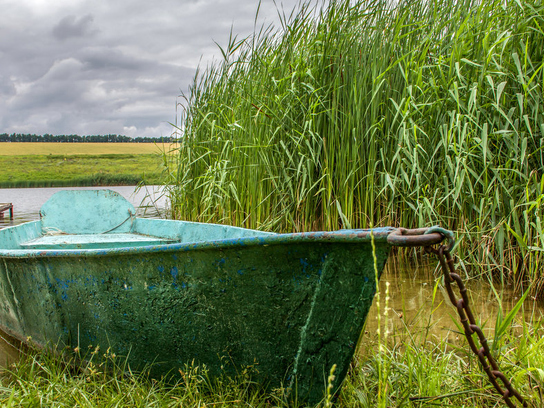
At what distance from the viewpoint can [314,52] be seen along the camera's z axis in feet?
13.7

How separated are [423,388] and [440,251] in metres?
0.88

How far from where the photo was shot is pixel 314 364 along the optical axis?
1774 millimetres

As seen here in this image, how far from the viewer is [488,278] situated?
342 centimetres

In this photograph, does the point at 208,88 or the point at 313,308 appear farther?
the point at 208,88

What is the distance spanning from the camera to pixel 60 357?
2561mm

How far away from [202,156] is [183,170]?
0.62m

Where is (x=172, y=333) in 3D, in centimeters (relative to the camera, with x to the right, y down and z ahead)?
(-43, 55, 207)

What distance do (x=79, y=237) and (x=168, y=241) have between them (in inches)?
46.1

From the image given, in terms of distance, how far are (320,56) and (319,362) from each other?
2.98m

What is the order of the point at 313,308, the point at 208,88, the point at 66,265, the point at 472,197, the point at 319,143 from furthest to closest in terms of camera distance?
the point at 208,88 > the point at 319,143 > the point at 472,197 > the point at 66,265 > the point at 313,308

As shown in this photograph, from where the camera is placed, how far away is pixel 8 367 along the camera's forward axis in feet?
9.48

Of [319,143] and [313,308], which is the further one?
[319,143]

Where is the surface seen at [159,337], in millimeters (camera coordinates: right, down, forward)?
(-495, 587, 2114)

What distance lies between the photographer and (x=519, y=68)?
3197 millimetres

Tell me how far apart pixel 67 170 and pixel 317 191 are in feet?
132

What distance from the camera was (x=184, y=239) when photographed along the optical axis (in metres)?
4.21

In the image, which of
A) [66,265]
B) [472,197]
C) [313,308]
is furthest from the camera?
[472,197]

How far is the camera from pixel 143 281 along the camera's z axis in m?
2.06

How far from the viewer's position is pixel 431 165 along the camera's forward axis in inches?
144

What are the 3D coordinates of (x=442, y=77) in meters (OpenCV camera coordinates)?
(1.24, -0.92, 3.56)

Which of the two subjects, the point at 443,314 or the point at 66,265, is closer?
the point at 66,265

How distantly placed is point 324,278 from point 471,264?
225 cm
